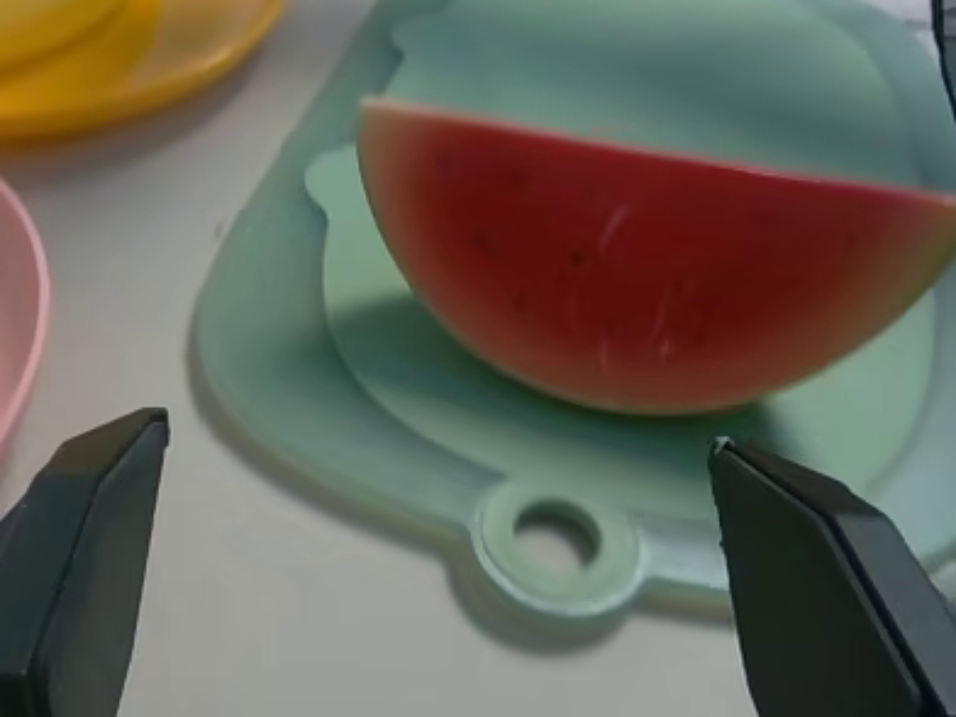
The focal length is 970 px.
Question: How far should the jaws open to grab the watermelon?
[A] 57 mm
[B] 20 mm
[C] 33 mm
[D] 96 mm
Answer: A

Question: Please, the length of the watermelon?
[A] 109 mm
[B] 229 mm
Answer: A

